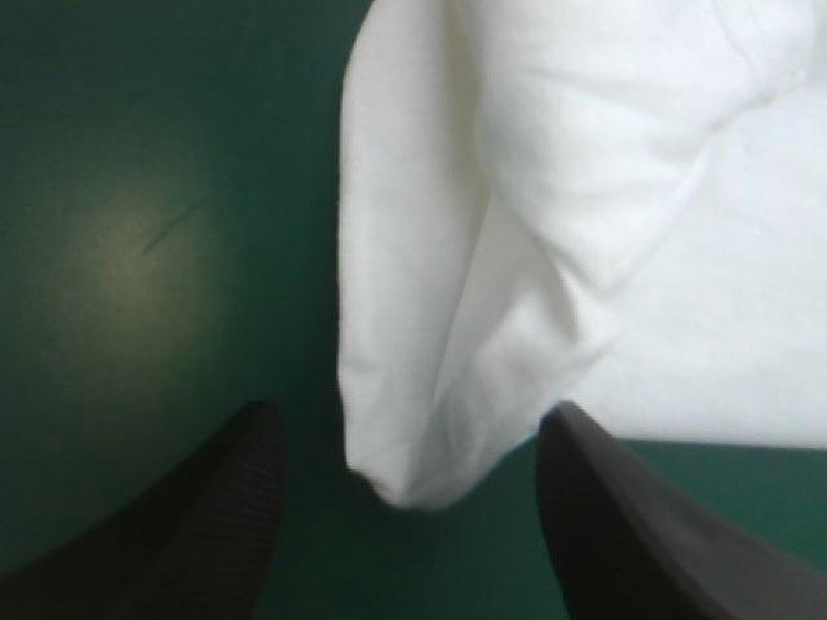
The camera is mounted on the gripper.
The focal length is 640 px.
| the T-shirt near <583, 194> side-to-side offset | 2.4 centimetres right |
